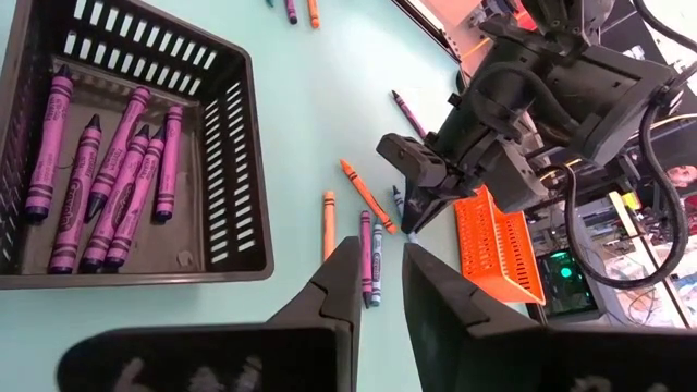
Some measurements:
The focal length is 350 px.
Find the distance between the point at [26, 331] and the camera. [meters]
0.150 m.
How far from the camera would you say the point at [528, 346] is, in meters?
0.041 m.
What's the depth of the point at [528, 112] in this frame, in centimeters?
29.5 cm.
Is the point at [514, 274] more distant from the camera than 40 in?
No.
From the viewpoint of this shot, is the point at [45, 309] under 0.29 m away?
Yes.
